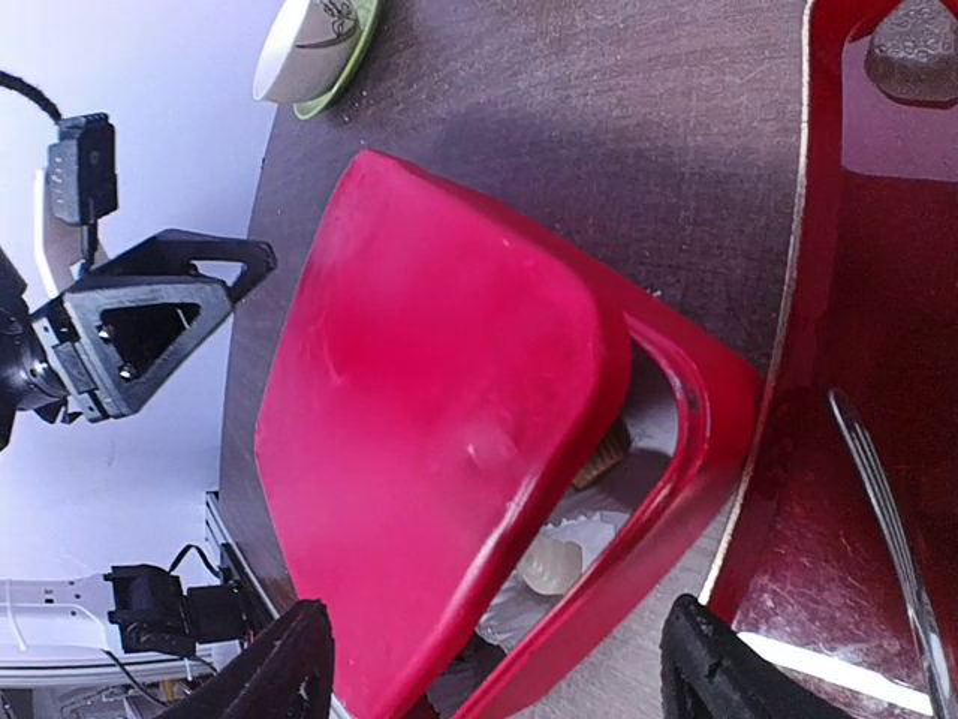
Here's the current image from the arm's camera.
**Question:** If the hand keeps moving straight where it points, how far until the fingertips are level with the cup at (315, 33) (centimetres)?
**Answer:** approximately 31.3 centimetres

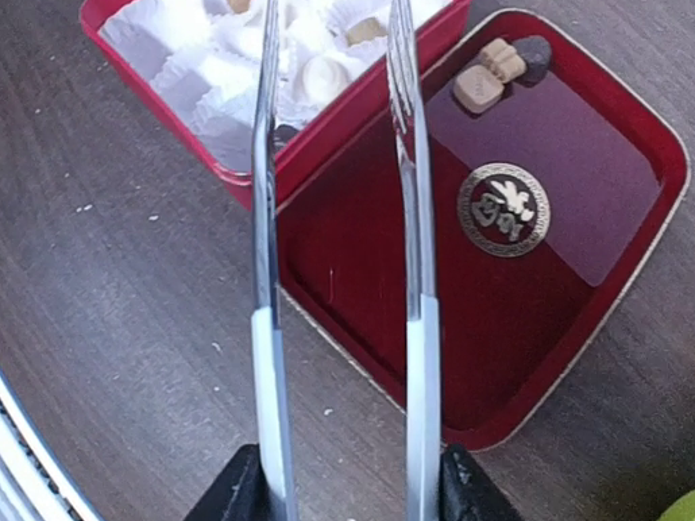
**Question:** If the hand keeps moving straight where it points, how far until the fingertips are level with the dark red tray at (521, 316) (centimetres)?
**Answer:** approximately 13.1 centimetres

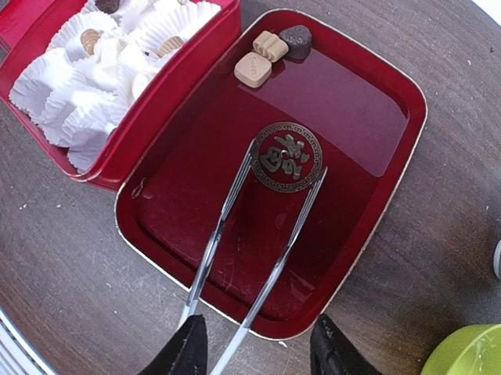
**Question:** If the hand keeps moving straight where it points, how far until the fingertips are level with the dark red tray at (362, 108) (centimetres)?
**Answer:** approximately 15.3 centimetres

